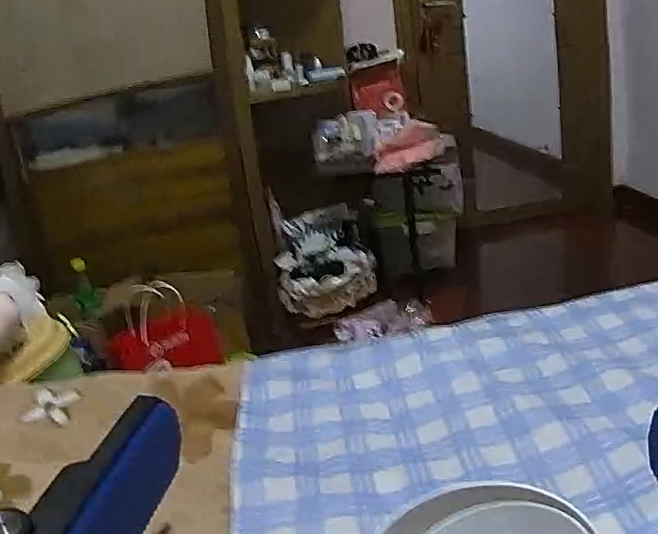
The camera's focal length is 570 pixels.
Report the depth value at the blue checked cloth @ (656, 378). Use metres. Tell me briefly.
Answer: Roughly 0.51 meters.
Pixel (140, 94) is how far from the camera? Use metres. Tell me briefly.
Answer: Maybe 1.53 meters.
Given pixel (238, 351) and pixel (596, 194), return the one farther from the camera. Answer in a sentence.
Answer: The farther one is pixel (596, 194).
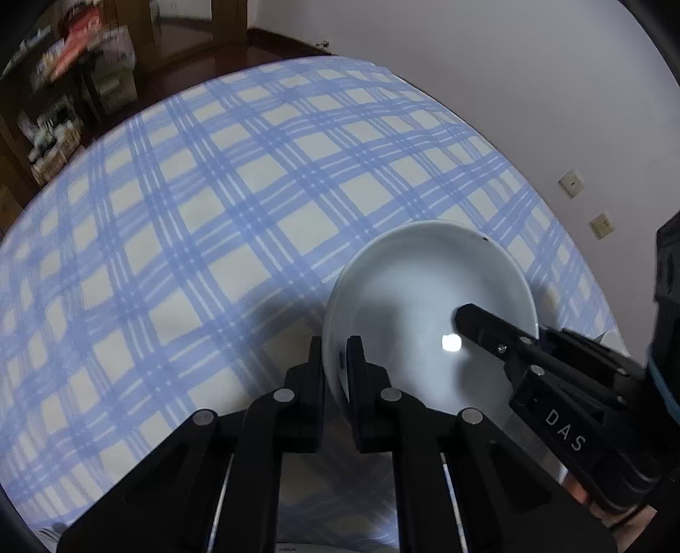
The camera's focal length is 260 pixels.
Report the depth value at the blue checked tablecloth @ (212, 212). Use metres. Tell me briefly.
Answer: Roughly 0.16 meters.
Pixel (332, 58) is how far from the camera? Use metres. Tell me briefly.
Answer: Maybe 0.30 meters.
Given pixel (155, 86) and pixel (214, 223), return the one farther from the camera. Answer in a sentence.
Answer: The farther one is pixel (155, 86).
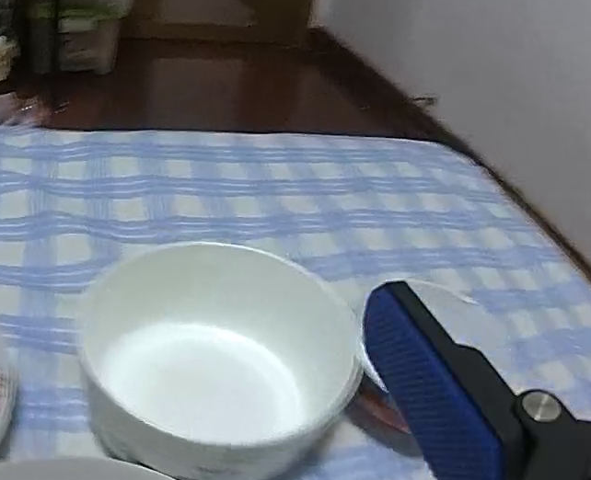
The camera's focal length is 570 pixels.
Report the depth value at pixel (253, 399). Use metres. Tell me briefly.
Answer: Roughly 0.34 meters.
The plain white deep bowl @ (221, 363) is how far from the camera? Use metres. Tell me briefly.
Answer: Maybe 0.36 meters.
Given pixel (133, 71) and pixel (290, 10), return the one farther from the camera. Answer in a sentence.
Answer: The farther one is pixel (290, 10).
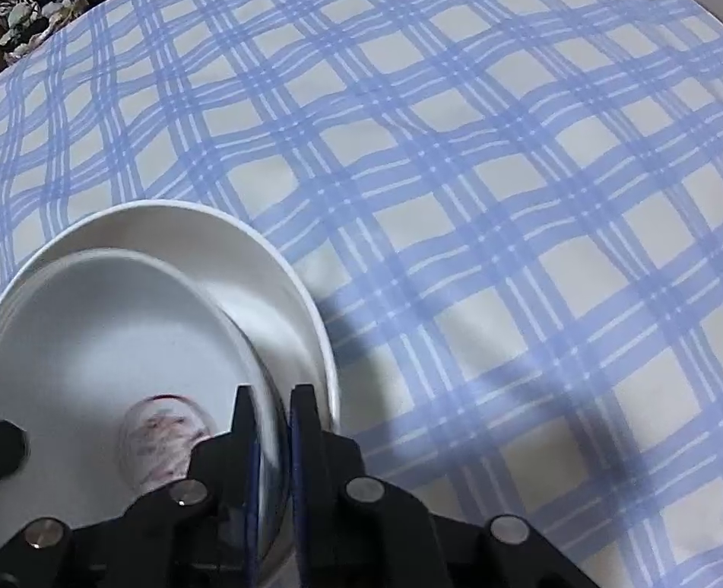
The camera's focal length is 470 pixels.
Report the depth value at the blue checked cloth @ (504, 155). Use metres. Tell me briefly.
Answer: Roughly 0.21 meters.
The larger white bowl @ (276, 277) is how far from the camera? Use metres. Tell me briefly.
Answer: Maybe 0.15 meters.
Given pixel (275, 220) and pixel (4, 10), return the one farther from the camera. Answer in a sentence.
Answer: The farther one is pixel (4, 10).
